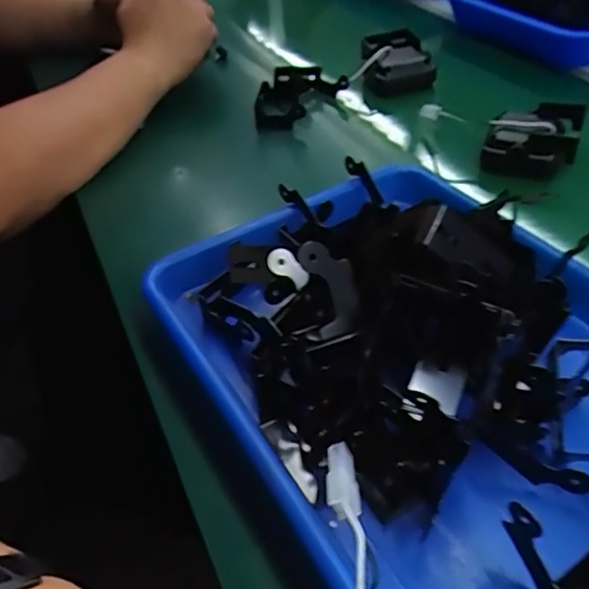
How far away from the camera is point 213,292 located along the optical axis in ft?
1.286

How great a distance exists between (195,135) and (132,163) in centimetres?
7.6

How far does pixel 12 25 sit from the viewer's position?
0.840 meters

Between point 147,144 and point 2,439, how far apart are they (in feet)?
1.200

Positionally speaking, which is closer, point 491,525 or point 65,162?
point 491,525

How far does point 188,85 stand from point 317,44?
0.540m

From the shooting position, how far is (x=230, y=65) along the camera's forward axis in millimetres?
723

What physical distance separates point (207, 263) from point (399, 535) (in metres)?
0.233

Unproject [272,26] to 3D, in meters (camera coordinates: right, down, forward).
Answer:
(-0.086, -1.043, 2.279)

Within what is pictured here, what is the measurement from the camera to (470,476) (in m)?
0.295

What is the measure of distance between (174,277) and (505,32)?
58.4 cm

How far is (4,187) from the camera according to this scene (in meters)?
0.549

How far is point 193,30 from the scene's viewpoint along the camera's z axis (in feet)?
2.057

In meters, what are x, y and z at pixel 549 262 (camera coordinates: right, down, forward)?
(0.154, -0.019, 0.352)

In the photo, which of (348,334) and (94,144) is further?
(94,144)

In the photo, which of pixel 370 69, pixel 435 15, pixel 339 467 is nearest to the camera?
pixel 339 467

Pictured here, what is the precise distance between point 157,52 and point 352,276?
42.0 centimetres

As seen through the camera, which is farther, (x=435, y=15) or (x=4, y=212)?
(x=435, y=15)

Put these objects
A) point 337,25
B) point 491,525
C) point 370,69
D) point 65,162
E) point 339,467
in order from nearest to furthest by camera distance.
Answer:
point 339,467 < point 491,525 < point 65,162 < point 370,69 < point 337,25

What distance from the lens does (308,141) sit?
60.1cm

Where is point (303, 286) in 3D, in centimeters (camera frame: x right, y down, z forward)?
(0.6, -0.5, 37.4)

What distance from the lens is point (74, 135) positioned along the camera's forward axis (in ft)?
1.816

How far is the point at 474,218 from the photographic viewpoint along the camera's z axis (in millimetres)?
365
